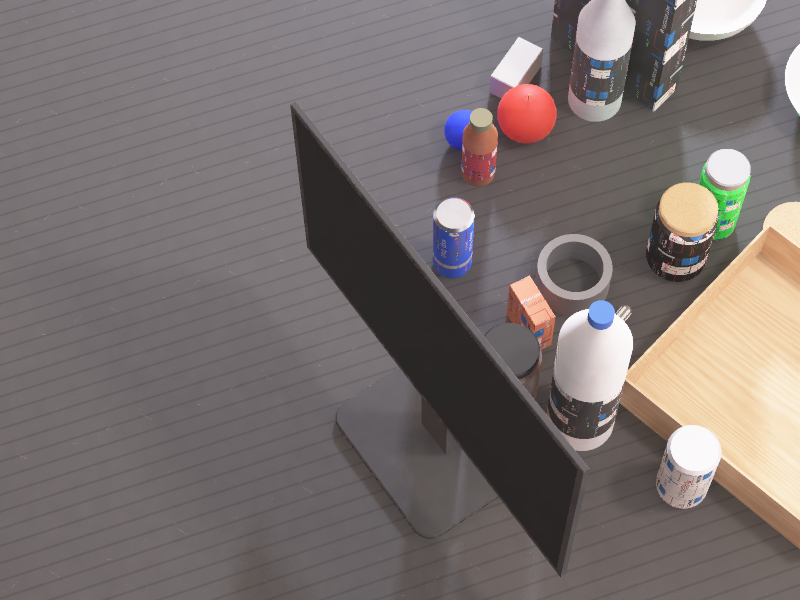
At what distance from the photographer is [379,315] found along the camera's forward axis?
2.145 metres

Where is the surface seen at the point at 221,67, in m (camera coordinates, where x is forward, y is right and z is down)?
(2.566, -0.257, -0.335)

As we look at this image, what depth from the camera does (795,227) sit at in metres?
2.431

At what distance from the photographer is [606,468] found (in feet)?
7.476

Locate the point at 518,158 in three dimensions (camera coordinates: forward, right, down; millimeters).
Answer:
(2491, 166, -198)

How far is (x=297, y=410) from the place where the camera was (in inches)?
91.34

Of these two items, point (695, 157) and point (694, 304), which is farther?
point (695, 157)

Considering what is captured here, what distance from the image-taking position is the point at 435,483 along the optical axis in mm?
2261

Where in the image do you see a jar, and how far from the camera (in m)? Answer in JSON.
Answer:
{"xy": [682, 232], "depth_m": 2.282}

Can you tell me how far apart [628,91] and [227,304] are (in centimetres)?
64.9

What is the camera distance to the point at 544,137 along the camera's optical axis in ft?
8.125

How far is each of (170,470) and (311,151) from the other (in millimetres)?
511

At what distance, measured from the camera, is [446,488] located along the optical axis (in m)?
2.258

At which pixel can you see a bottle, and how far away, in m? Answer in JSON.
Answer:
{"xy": [479, 148], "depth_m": 2.383}

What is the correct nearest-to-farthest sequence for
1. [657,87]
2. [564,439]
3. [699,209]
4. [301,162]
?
[564,439] < [301,162] < [699,209] < [657,87]

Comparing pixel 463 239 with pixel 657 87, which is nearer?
pixel 463 239

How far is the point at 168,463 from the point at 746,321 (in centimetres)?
78.4

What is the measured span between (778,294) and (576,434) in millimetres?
364

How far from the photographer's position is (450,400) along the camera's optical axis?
2073 mm
